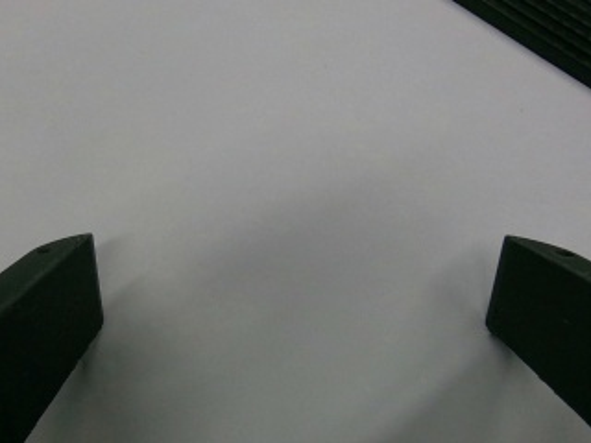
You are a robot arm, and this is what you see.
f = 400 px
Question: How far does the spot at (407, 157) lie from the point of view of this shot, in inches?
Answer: 4.7 inches

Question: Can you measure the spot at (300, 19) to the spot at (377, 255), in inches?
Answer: 3.6 inches

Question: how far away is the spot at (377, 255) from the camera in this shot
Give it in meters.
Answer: 0.106 meters

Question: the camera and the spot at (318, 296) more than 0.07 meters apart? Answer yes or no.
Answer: Yes

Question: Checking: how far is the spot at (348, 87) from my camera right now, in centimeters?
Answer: 13.1 centimeters

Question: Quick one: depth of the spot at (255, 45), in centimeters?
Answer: 13.8 centimeters

